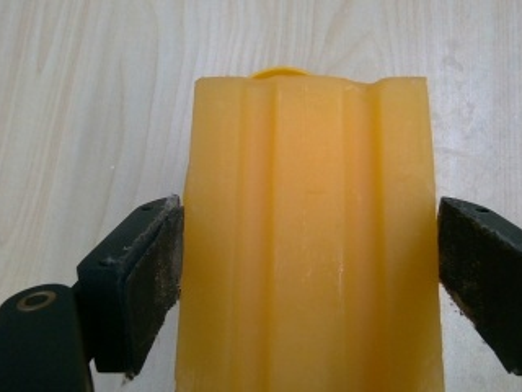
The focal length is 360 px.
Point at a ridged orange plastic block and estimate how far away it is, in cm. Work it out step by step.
Location: (309, 317)
Edge pixels: (185, 234), (434, 234)
Apparent span = 434 - 185 = 249 px
Actual span ~ 6.3 cm
Distance = focal length * actual span / apparent span = 360 * 6.3 / 249 = 9.1 cm
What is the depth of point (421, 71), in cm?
19.7
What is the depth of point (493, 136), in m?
0.189
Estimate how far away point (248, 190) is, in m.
0.101
